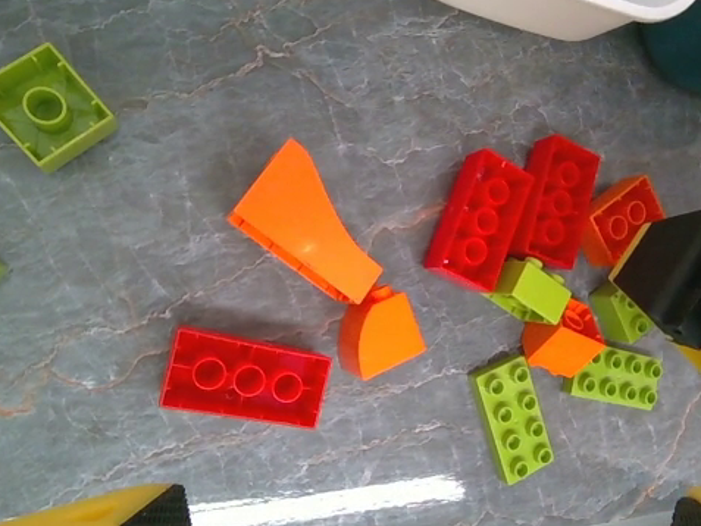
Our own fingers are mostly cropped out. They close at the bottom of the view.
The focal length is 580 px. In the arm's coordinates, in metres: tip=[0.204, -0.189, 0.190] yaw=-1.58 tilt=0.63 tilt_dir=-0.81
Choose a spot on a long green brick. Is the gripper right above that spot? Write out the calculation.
Long green brick: pixel (515, 416)
Spot straight below the gripper: (252, 376)
Gap right in the image: about 0.135 m
Gap up in the image: about -0.034 m
Image right, in the arm's axes = (cos(yaw), sin(yaw)) = (cos(-1.58), sin(-1.58)) = (-0.009, -1.000)
Image up, in the arm's axes = (-sin(yaw), cos(yaw)) = (1.000, -0.009)
Move = gap right * image right + gap up * image up = 0.135 * (-0.009, -1.000) + (-0.034) * (1.000, -0.009) = (-0.035, -0.135) m
Target = tip + move = (0.204, -0.189) + (-0.035, -0.135) = (0.169, -0.324) m
Distance to move = sqrt((-0.035)^2 + (-0.135)^2) = 0.139 m
Lined up (within 0.02 m)? 0.139 >= 0.02, so no
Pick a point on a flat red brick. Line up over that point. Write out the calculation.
Flat red brick: pixel (243, 378)
Spot straight below the gripper: (252, 376)
Gap right in the image: about -0.004 m
Gap up in the image: about -0.001 m
Image right, in the arm's axes = (cos(yaw), sin(yaw)) = (cos(-1.58), sin(-1.58)) = (-0.009, -1.000)
Image up, in the arm's axes = (-sin(yaw), cos(yaw)) = (1.000, -0.009)
Move = gap right * image right + gap up * image up = -0.004 * (-0.009, -1.000) + (-0.001) * (1.000, -0.009) = (-0.001, 0.004) m
Target = tip + move = (0.204, -0.189) + (-0.001, 0.004) = (0.203, -0.185) m
Distance to move = sqrt((-0.001)^2 + 0.004^2) = 0.004 m
Lined up before the move (within 0.02 m)? 0.004 < 0.02, so yes
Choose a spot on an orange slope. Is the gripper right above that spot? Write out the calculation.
Orange slope: pixel (302, 227)
Spot straight below the gripper: (252, 376)
Gap right in the image: about 0.018 m
Gap up in the image: about 0.060 m
Image right, in the arm's axes = (cos(yaw), sin(yaw)) = (cos(-1.58), sin(-1.58)) = (-0.009, -1.000)
Image up, in the arm's axes = (-sin(yaw), cos(yaw)) = (1.000, -0.009)
Move = gap right * image right + gap up * image up = 0.018 * (-0.009, -1.000) + 0.060 * (1.000, -0.009) = (0.060, -0.019) m
Target = tip + move = (0.204, -0.189) + (0.060, -0.019) = (0.264, -0.208) m
Distance to move = sqrt(0.060^2 + (-0.019)^2) = 0.063 m
Lined up (within 0.02 m)? 0.063 >= 0.02, so no
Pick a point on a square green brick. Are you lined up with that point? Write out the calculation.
Square green brick: pixel (43, 106)
Spot straight below the gripper: (252, 376)
Gap right in the image: about -0.071 m
Gap up in the image: about 0.103 m
Image right, in the arm's axes = (cos(yaw), sin(yaw)) = (cos(-1.58), sin(-1.58)) = (-0.009, -1.000)
Image up, in the arm's axes = (-sin(yaw), cos(yaw)) = (1.000, -0.009)
Move = gap right * image right + gap up * image up = -0.071 * (-0.009, -1.000) + 0.103 * (1.000, -0.009) = (0.104, 0.070) m
Target = tip + move = (0.204, -0.189) + (0.104, 0.070) = (0.308, -0.119) m
Distance to move = sqrt(0.104^2 + 0.070^2) = 0.125 m
Lined up (within 0.02 m)? 0.125 >= 0.02, so no
